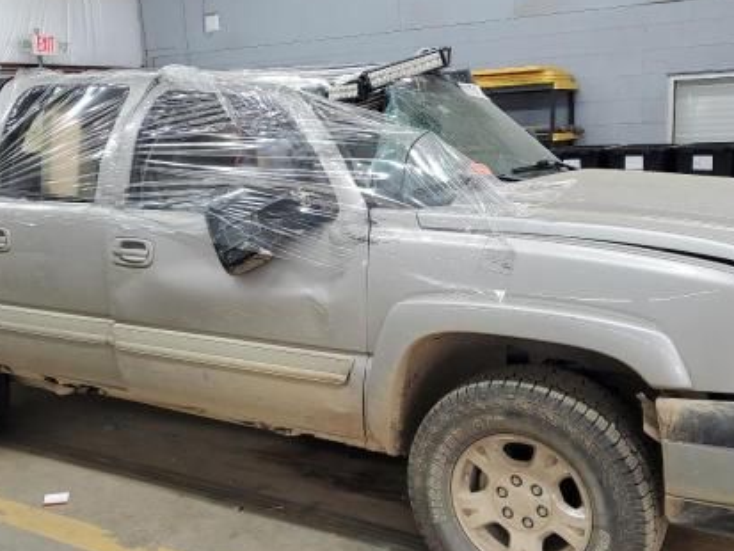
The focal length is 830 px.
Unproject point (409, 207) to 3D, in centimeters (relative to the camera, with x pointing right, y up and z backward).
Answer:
(14, 23, -283)

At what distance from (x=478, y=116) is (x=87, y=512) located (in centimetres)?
252

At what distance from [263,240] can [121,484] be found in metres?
1.67

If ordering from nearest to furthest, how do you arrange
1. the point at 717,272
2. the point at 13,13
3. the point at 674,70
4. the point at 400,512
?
the point at 717,272
the point at 400,512
the point at 674,70
the point at 13,13

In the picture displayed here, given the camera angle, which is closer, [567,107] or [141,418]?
[141,418]

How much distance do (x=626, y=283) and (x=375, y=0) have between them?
848cm

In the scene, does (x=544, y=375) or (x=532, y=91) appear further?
(x=532, y=91)

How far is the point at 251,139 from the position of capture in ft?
10.3

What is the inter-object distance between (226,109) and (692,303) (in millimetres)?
1880

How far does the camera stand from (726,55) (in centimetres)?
826

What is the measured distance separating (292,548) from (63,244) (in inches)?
62.4

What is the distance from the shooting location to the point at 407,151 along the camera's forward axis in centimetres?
297

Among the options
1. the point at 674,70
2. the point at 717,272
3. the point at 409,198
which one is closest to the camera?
the point at 717,272

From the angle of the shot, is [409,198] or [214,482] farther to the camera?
[214,482]

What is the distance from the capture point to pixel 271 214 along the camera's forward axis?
296cm

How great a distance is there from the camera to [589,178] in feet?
11.3

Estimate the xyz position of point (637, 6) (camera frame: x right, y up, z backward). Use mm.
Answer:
(2747, 2731, -8632)

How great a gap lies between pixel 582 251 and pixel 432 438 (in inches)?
31.7

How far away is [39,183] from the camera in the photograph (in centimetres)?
366

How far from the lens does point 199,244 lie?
314cm

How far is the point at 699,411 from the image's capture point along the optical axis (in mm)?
2304

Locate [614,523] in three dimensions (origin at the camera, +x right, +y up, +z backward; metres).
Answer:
(0.75, -0.75, -2.49)

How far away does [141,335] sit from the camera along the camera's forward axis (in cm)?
337
